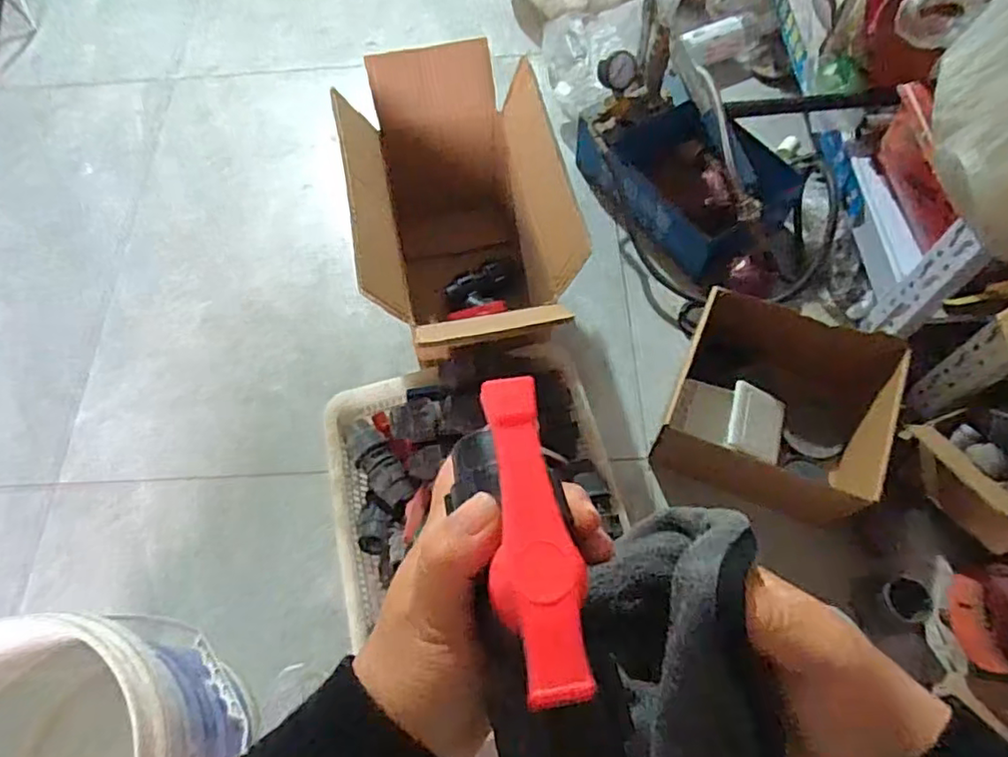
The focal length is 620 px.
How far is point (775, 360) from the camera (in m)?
0.712
